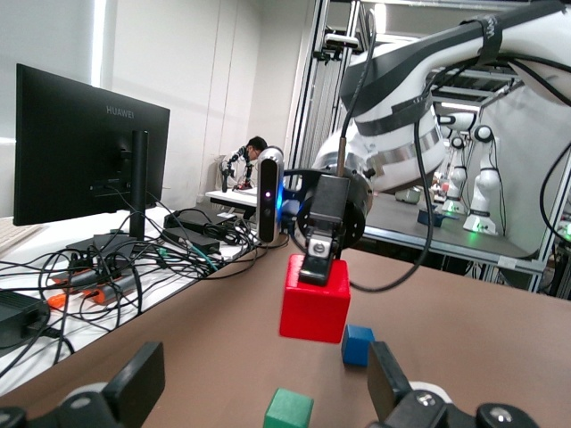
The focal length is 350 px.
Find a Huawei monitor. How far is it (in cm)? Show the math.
Position in the image: (85, 148)
Endpoints: (90, 215), (93, 86)
Size in pixels = sqrt((93 - 90)^2 + (215 - 86)^2) = 129 px
Real size: about 32.0 cm
Distance from the camera = focal length * real size / size in pixels = 350 * 32.0 / 129 = 86.8 cm
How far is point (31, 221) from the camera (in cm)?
73.6
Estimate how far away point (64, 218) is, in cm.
81.7
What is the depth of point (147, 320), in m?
0.635
